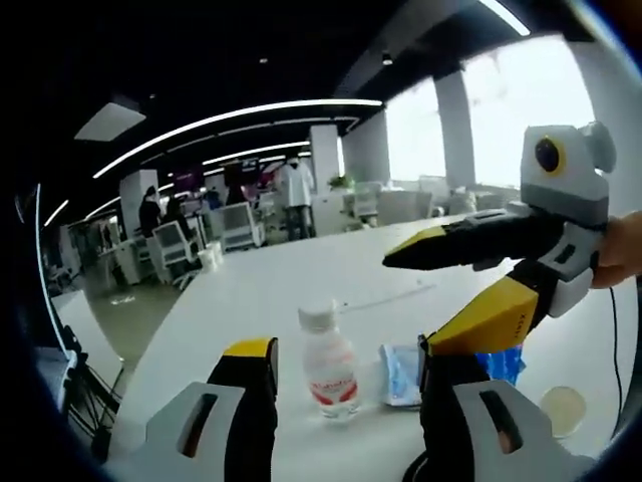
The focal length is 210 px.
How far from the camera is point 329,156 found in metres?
5.259

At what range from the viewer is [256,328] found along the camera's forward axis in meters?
0.401

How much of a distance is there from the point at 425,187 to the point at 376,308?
1994 millimetres

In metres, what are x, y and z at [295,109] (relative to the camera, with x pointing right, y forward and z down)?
(-1.038, 3.949, -3.085)

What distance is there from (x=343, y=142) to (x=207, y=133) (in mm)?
3912

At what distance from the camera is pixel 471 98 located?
185.0 centimetres

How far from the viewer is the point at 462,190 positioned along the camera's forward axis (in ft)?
6.257

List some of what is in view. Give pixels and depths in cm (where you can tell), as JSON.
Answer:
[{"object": "white table", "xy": [300, 281], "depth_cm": 59.5}, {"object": "pale disc", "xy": [563, 410]}, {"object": "flat packet", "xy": [401, 375], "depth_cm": 25.4}, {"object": "bottle", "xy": [329, 364], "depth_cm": 16.2}]

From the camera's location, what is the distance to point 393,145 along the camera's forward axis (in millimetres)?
3916

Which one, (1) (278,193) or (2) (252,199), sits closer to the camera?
(1) (278,193)

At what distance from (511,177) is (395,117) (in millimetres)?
2676

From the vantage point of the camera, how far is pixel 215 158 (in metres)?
4.858

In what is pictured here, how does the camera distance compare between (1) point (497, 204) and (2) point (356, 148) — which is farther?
(2) point (356, 148)

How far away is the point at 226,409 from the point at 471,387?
0.083m

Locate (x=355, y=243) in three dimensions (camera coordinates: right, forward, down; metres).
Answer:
(0.056, 0.867, -0.020)

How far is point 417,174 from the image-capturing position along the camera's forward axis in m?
3.504

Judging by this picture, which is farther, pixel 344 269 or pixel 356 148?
pixel 356 148

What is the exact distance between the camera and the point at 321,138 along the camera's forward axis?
5.081 metres
